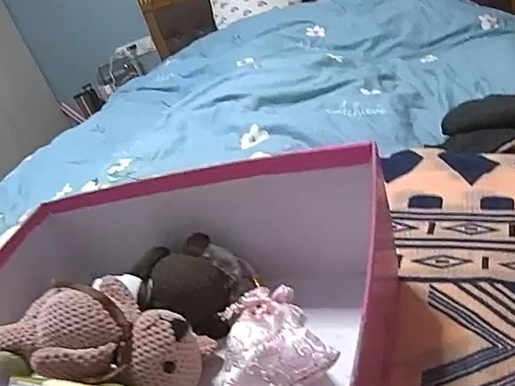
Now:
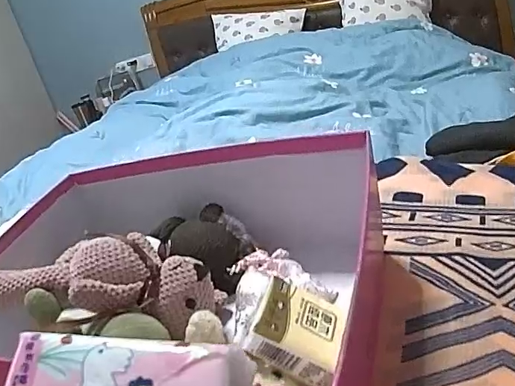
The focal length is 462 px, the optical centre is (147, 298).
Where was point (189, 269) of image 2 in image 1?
[164, 328]
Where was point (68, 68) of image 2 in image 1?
[67, 58]
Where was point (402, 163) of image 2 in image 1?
[417, 158]
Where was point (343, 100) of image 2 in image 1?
[350, 76]
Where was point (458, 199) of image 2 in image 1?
[483, 203]
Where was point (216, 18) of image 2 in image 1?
out of view
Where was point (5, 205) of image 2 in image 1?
[7, 211]
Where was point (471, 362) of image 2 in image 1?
out of view
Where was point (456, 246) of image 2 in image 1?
[482, 267]
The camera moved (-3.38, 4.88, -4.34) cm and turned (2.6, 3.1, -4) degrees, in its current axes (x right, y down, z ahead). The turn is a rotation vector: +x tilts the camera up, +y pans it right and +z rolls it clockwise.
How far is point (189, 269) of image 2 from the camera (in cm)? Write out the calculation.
Same point in image 1: (164, 328)
Lens distortion: small
Corrected for the turn = (164, 328) rotated by (-2.6, -3.1, 4) degrees = (136, 349)
Parallax in y = 349 - 269 = 80 px
Pixels from centre = 349 - 298 = 51 px
Depth = (focal length * move down - pixels from centre * move ahead) / parallax = (462 * 4.88 - 51 * (-4.34)) / 80 = (2254.56 - (-221.34)) / 80 = 2475.9 / 80 = 30.9 cm
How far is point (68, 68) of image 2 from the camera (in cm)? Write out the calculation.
Same point in image 1: (67, 58)
Lens distortion: too large to triangulate
Depth by eye ~ 259.8 cm
